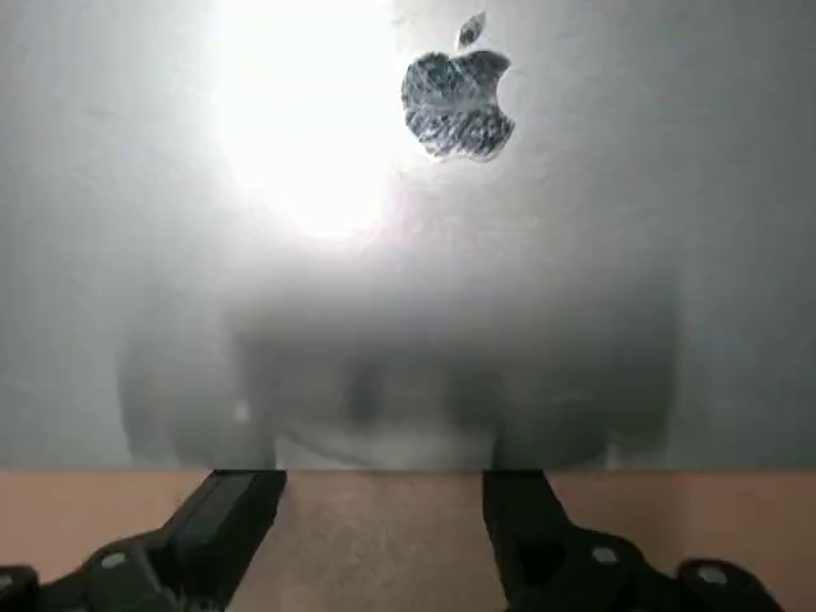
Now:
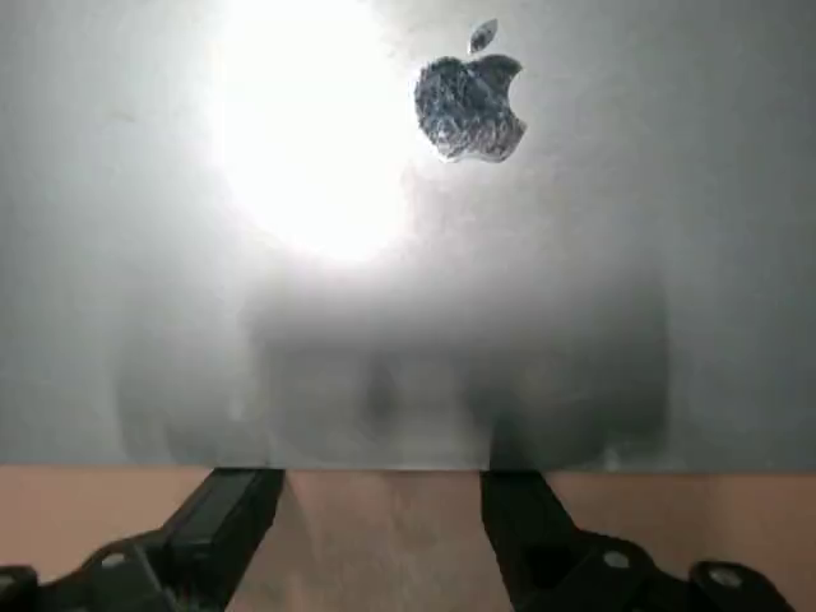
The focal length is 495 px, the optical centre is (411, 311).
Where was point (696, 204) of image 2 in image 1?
out of view
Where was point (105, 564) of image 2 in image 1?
on the gripper
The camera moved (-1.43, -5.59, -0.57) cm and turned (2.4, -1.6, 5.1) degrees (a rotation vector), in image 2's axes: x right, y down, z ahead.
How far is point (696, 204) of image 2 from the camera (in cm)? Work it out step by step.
Same point in image 1: out of view, so can't triangulate
Depth by eye ≈ 11.0 cm
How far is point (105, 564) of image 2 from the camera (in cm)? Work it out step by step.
Same point in image 1: it moves with the camera, so can't triangulate
Depth by eye ≈ 8.3 cm
